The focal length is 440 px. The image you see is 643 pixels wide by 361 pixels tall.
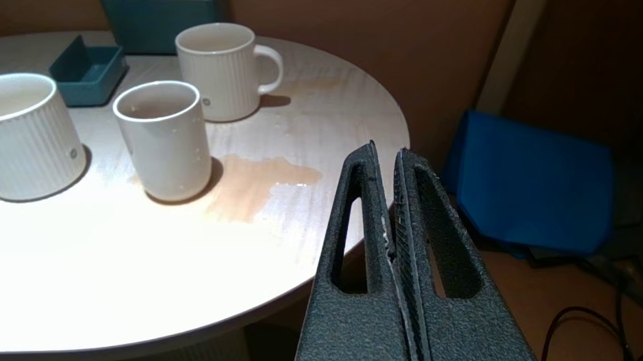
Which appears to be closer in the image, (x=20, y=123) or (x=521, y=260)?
(x=20, y=123)

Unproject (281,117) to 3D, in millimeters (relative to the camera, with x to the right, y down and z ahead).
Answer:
(-51, -82, 582)

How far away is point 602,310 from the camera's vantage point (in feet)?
2.22

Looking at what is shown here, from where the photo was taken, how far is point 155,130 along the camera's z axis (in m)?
0.39

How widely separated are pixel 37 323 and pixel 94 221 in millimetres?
115

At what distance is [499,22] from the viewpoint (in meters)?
0.79

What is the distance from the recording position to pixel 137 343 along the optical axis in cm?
33.2

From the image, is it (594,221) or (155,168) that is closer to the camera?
(155,168)

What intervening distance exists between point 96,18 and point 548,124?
0.88 metres

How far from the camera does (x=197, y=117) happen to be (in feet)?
1.37

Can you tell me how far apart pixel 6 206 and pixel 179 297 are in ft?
0.77

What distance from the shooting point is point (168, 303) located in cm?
35.9

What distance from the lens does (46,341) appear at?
0.34 m

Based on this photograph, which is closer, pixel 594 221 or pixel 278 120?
pixel 278 120

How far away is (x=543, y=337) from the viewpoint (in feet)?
2.13

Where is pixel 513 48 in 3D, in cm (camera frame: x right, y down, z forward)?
(36.5, -25.0, 80.4)

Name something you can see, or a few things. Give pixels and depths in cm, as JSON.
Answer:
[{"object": "cup", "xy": [165, 138], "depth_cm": 39.9}, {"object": "tea puddle", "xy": [259, 180], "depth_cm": 48.3}]

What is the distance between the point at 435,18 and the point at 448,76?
0.13 meters
